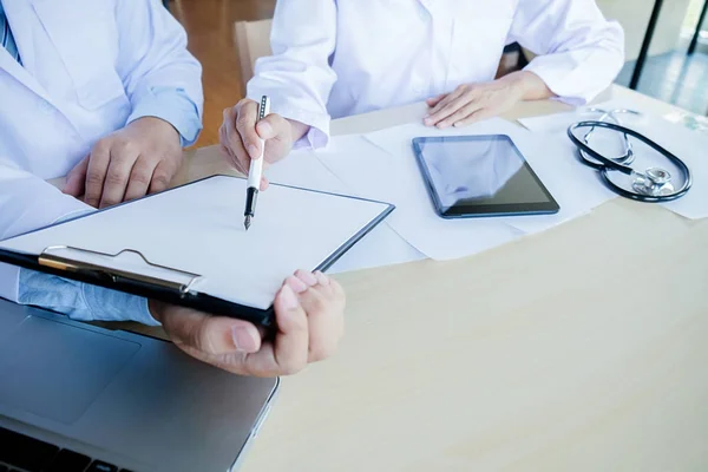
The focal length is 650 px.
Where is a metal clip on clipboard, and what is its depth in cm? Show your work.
Location: (115, 273)
Edges: (40, 254), (195, 282)
Apparent span = sqrt((195 - 40)^2 + (282 - 254)^2) = 158 px
Actual span ≈ 12.0 cm
Depth = focal length * actual span / apparent span = 650 * 12.0 / 158 = 49.4 cm
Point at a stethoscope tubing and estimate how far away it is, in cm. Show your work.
Location: (625, 169)
Edges: (568, 132), (688, 190)
Apparent span = sqrt((688 - 568)^2 + (190 - 132)^2) = 133 px
Actual span ≈ 16.4 cm
Depth = focal length * actual span / apparent span = 650 * 16.4 / 133 = 80.2 cm
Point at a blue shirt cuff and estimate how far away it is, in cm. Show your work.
Location: (82, 299)
Edges: (20, 286), (158, 323)
Apparent span = sqrt((158 - 20)^2 + (323 - 286)^2) = 143 px
Actual span ≈ 12.8 cm
Depth = focal length * actual span / apparent span = 650 * 12.8 / 143 = 58.2 cm
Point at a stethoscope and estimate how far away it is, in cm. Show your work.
Location: (641, 182)
Edges: (574, 124), (681, 196)
Apparent span = sqrt((681 - 574)^2 + (196 - 124)^2) = 129 px
Actual span ≈ 15.5 cm
Depth = focal length * actual span / apparent span = 650 * 15.5 / 129 = 78.1 cm
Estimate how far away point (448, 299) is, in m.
0.632
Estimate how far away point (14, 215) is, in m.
0.626
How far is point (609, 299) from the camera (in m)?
0.640
